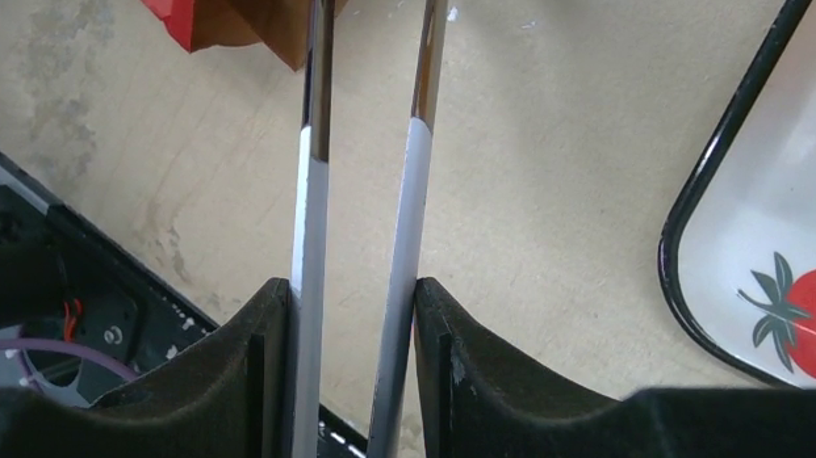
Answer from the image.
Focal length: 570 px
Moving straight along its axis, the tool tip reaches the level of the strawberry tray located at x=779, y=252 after 0.044 metres.
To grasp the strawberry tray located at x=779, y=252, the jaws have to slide right.
